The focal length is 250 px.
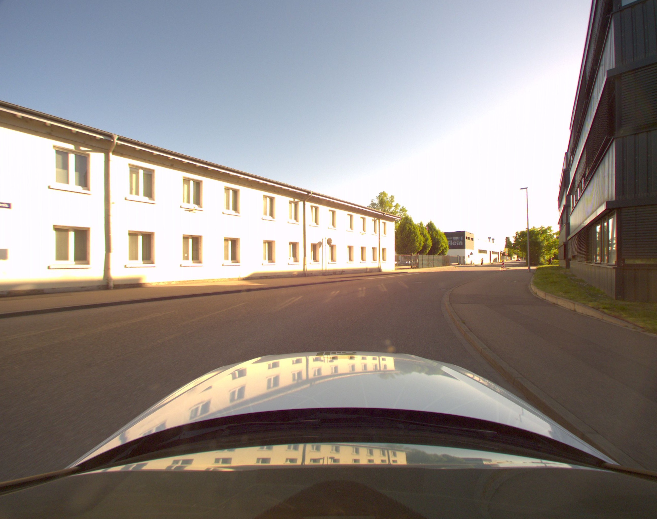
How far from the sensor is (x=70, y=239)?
32.7 ft

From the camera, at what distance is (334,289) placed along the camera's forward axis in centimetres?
1242

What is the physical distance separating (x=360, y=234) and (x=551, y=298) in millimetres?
18063

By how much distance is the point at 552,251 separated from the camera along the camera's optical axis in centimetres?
5474

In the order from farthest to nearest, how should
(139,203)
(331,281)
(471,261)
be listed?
(471,261) → (331,281) → (139,203)

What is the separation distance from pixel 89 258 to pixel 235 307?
7.70 m

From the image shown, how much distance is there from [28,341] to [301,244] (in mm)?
15229

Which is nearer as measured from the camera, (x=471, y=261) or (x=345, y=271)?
(x=345, y=271)

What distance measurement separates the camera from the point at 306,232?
763 inches

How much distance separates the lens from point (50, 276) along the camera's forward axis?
934cm

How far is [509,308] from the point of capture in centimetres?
711

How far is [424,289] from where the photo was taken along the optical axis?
41.9 feet

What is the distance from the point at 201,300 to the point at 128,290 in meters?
4.24

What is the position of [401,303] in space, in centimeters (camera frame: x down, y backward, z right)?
(161, -884, 246)

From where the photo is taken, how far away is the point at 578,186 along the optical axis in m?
13.3

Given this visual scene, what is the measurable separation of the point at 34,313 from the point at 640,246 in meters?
15.9

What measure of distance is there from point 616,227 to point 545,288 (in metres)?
3.20

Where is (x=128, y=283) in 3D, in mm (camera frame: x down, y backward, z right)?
(1140, -11109, -9237)

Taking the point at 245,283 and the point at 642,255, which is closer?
the point at 642,255

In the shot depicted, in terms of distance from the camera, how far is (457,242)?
60816 mm

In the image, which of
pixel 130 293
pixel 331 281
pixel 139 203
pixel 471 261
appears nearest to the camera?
pixel 130 293

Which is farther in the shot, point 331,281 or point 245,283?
point 331,281

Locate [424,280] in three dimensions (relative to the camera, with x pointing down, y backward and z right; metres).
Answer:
(1.58, -17.55, 6.56)
